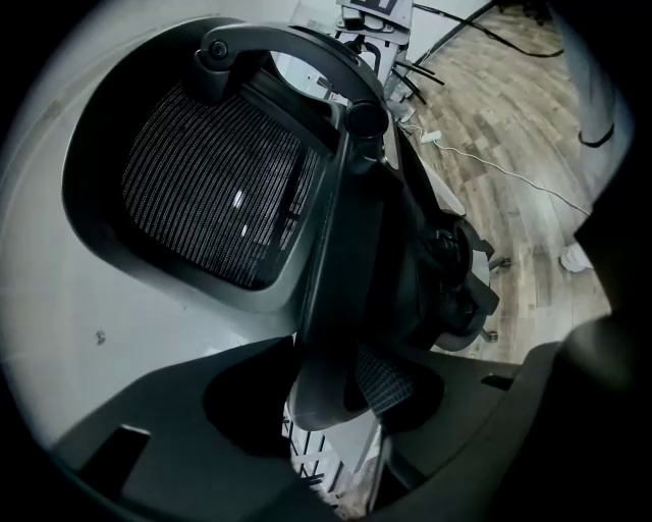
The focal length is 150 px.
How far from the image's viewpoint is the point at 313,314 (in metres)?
0.092

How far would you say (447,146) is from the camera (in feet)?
2.915

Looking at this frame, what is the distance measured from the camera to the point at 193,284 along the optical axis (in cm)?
10.7
